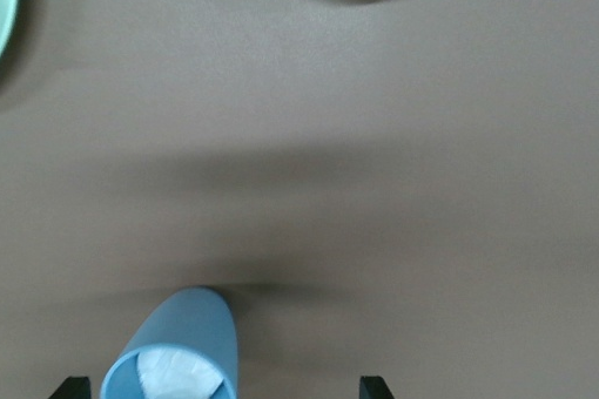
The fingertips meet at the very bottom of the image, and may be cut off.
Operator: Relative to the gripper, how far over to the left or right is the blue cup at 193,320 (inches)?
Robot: left 1.2 in
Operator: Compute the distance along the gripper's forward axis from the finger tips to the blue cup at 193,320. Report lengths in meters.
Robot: ~0.127 m
